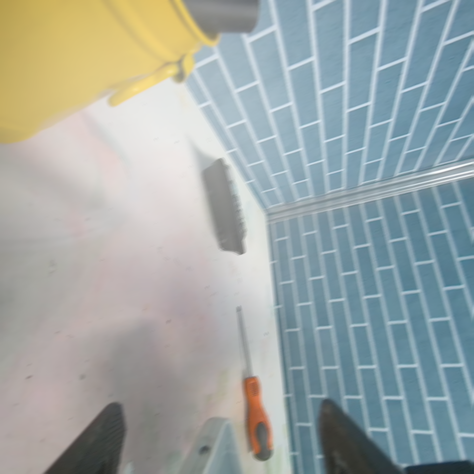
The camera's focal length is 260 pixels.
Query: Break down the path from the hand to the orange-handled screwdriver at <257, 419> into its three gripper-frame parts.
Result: Right 0.059 meters, down 0.275 meters, forward 0.183 meters.
